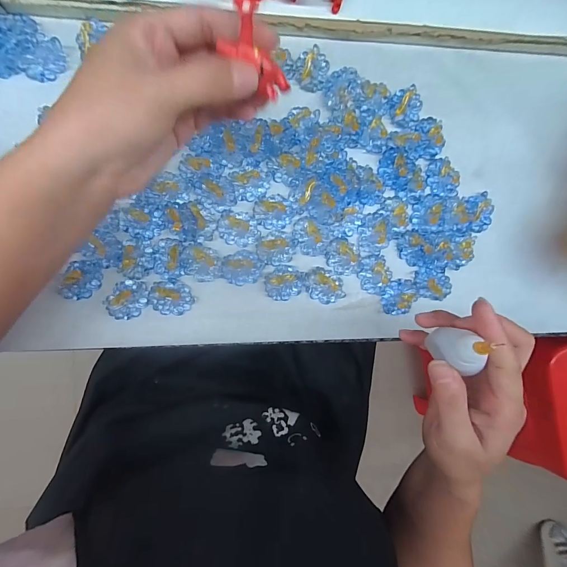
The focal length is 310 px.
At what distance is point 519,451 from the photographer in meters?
0.669

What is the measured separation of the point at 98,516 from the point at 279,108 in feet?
1.086

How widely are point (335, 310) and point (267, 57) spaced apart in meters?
0.203

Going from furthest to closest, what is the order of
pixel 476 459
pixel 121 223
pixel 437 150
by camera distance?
pixel 437 150, pixel 121 223, pixel 476 459

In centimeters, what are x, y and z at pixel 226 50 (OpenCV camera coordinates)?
(-3.0, -12.2, 16.4)

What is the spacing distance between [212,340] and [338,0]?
1.012ft

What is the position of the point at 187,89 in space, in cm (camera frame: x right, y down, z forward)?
(-4.6, -9.3, 15.1)

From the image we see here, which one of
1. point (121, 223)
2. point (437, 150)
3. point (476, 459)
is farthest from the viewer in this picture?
point (437, 150)

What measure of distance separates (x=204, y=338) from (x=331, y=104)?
9.41 inches

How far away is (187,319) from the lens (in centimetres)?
28.3

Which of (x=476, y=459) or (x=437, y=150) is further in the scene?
(x=437, y=150)

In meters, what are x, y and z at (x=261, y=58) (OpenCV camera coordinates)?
(-0.011, -0.117, 0.163)

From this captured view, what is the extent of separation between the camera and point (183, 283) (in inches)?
10.97

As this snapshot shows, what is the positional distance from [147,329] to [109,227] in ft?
0.307

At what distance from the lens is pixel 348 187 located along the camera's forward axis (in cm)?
27.5

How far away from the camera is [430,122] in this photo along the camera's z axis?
29.2 centimetres

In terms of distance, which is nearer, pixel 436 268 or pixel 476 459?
pixel 476 459

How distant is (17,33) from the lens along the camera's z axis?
0.848ft

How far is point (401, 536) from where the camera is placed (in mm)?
280

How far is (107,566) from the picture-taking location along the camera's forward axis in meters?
0.161

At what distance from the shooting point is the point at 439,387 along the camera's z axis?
0.656 ft

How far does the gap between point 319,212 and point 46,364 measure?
0.500 meters
